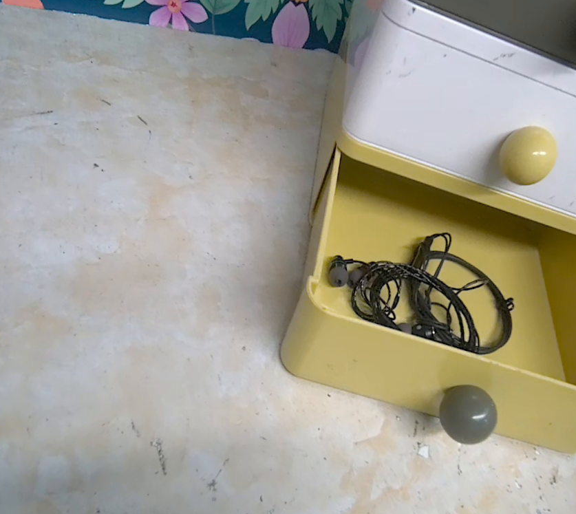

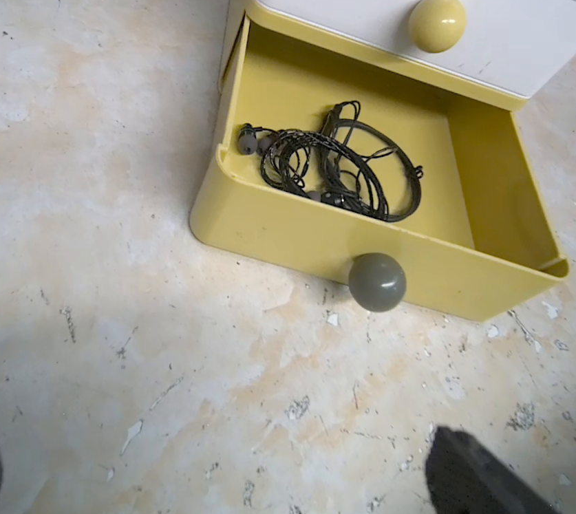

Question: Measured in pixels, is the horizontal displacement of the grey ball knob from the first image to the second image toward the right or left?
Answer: left

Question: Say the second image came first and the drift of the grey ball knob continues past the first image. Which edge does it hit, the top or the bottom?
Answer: the bottom

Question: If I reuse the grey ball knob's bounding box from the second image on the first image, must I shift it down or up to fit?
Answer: down

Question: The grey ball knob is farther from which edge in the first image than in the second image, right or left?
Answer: left

